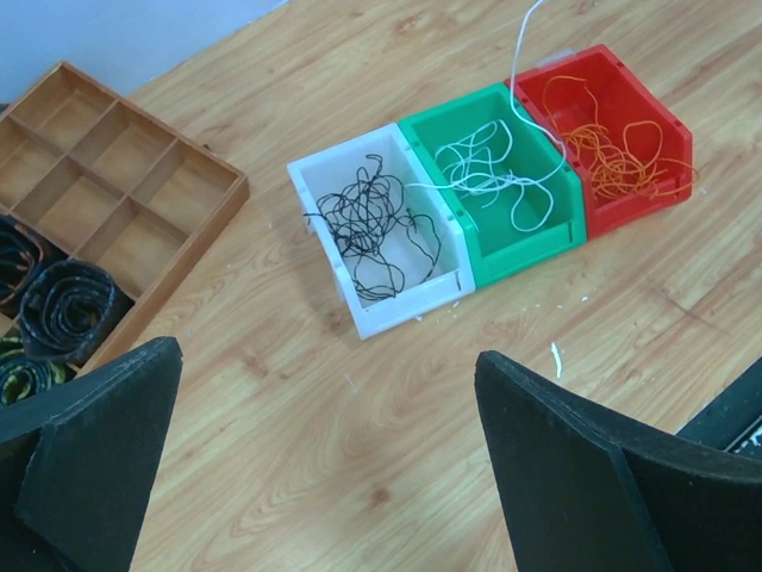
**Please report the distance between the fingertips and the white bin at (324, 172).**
about 39.2 centimetres

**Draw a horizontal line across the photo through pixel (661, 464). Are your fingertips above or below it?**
above

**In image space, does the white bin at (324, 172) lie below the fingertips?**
no

